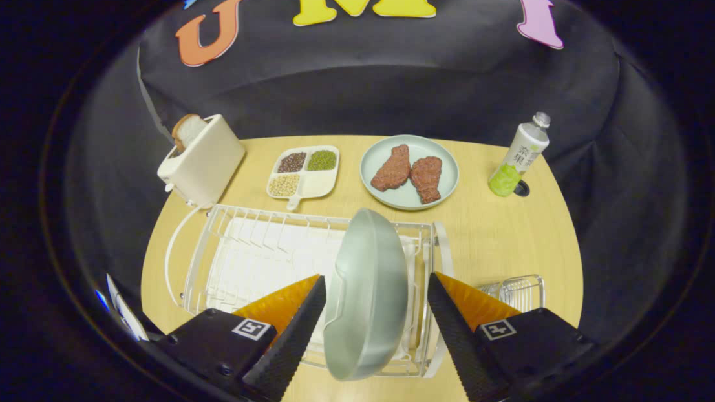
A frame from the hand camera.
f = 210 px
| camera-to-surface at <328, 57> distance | 16.4 inches. |
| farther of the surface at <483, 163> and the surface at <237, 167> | The surface at <237, 167>. |
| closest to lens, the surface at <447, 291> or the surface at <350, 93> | The surface at <447, 291>. |
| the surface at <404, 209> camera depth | 15.4 inches. |
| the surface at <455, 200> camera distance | 15.4 inches. |
